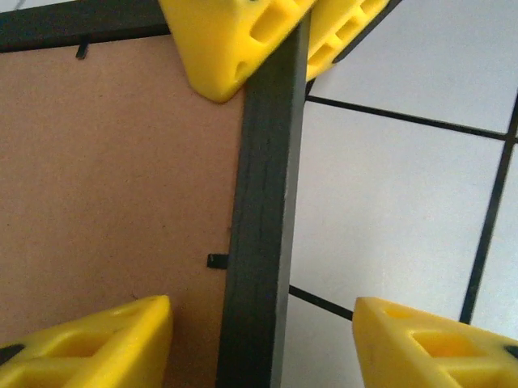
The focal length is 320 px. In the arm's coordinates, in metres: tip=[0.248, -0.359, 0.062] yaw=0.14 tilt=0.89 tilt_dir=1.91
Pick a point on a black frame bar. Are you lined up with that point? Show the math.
Black frame bar: pixel (263, 203)
Going straight down, the gripper lands at: (262, 312)
Error right in the picture ≈ 0.004 m
Error up in the picture ≈ 0.028 m
Picture right, in the arm's axes = (cos(yaw), sin(yaw)) = (cos(0.14), sin(0.14)) = (0.990, 0.140)
Picture up, in the arm's axes = (-sin(yaw), cos(yaw)) = (-0.140, 0.990)
Move = error right · picture right + error up · picture up = 0.004 · (0.990, 0.140) + 0.028 · (-0.140, 0.990) = (0.000, 0.028) m
New position = tip + move = (0.248, -0.359) + (0.000, 0.028) = (0.248, -0.331) m
Distance to move = √(0.000² + 0.028²) = 0.028 m
Lined up (within 0.02 m)? 0.028 ≥ 0.02, so no
